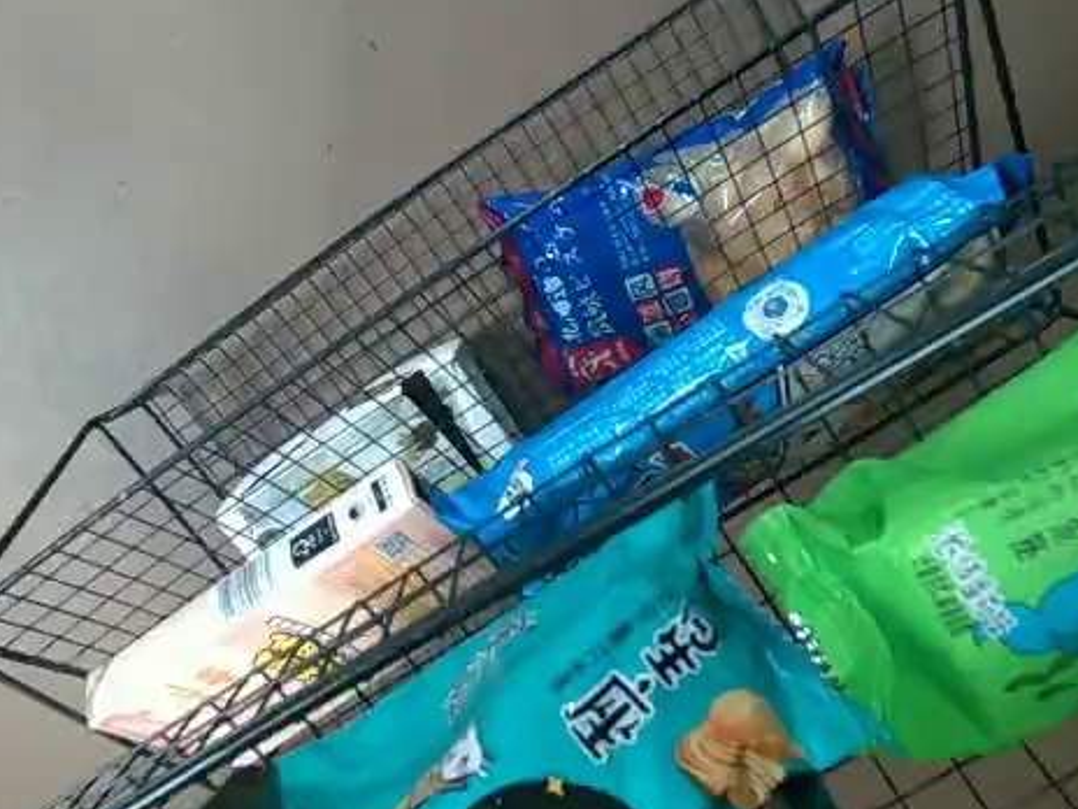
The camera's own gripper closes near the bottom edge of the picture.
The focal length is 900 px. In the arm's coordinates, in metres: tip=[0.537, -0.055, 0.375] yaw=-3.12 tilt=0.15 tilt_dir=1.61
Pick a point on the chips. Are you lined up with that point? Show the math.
Chips: at (530, 752)
Going straight down, the gripper lands at: (532, 779)
Error right in the image ≈ 0.000 m
Error up in the image ≈ 0.016 m
Image right, in the arm's axes = (cos(yaw), sin(yaw)) = (cos(-3.12), sin(-3.12)) = (-1.000, -0.022)
Image up, in the arm's axes = (-sin(yaw), cos(yaw)) = (0.022, -1.000)
Move = error right · image right + error up · image up = 0.000 · (-1.000, -0.022) + 0.016 · (0.022, -1.000) = (0.000, -0.016) m
Target = tip + move = (0.537, -0.055) + (0.000, -0.016) = (0.537, -0.071) m
Length of the move = √(0.000² + (-0.016)²) = 0.016 m
Lined up (within 0.02 m)? 0.016 < 0.02, so yes
